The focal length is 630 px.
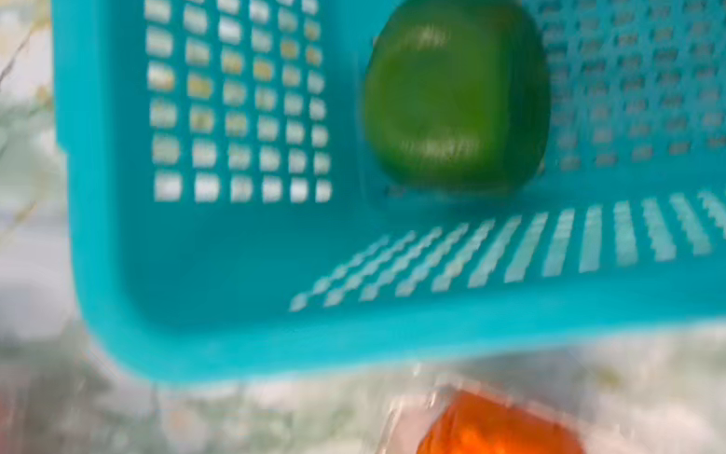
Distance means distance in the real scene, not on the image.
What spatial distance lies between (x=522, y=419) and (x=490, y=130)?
97 millimetres

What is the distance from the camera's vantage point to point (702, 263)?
0.457 feet

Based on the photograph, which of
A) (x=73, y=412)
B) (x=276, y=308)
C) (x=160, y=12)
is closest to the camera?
(x=276, y=308)

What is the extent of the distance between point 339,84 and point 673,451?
198 millimetres

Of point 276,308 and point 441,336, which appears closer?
point 441,336

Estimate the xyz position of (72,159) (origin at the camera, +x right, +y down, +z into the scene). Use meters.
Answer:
(-0.076, -0.019, 0.202)

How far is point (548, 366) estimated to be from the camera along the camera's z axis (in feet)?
0.833

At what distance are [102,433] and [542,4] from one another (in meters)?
0.260

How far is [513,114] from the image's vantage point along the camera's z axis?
204 millimetres

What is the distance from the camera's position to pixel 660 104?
235 millimetres

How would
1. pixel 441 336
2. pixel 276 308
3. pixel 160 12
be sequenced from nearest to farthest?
pixel 441 336
pixel 276 308
pixel 160 12

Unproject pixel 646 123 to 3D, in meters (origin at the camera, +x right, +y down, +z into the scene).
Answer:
(0.117, -0.039, 0.237)

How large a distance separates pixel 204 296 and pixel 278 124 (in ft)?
0.239

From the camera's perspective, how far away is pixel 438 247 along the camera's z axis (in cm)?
22.3

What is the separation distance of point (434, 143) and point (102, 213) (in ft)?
0.311

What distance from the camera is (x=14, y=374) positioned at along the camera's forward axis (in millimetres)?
342

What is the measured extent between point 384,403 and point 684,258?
0.162 metres

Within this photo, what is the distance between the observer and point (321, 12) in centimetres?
27.7

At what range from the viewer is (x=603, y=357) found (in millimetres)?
245

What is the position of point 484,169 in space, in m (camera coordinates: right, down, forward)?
(0.042, -0.018, 0.210)

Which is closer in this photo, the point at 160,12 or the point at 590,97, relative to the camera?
the point at 160,12

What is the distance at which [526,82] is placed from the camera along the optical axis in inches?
8.26

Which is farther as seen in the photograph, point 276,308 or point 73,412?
point 73,412
